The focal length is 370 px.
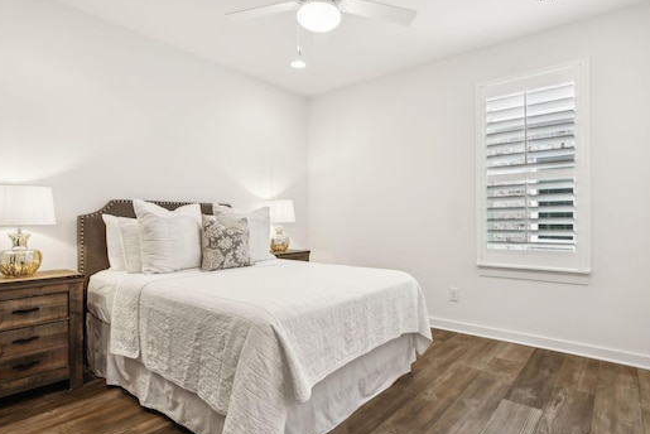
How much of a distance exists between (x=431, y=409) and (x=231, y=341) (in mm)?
1259

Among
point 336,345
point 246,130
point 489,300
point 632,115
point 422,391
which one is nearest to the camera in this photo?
point 336,345

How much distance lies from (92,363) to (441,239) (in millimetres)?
3142

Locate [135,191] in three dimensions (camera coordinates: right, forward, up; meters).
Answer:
(-1.63, 3.21, 0.22)

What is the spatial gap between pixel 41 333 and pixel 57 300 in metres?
0.20

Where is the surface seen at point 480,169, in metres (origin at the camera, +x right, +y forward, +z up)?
(1.43, 3.44, 0.43)

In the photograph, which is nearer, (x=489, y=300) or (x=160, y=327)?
(x=160, y=327)

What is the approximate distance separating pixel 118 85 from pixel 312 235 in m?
2.70

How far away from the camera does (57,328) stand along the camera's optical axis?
2.31 meters

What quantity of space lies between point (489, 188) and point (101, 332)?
3.34m

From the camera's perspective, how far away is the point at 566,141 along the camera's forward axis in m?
2.99

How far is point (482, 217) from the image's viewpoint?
3.43 m

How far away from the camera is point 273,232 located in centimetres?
437

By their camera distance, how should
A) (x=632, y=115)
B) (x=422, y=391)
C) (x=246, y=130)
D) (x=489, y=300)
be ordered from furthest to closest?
(x=246, y=130), (x=489, y=300), (x=632, y=115), (x=422, y=391)

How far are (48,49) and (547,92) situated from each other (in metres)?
3.86

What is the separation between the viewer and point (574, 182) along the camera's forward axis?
294 cm

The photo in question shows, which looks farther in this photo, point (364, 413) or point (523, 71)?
point (523, 71)

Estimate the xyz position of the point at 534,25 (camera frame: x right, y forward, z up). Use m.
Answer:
(1.72, 3.09, 1.57)

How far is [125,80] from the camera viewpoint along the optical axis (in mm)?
3148

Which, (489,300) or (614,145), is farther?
(489,300)

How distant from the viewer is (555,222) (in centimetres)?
302

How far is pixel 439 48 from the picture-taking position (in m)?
3.49

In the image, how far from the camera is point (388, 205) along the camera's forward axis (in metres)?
4.12
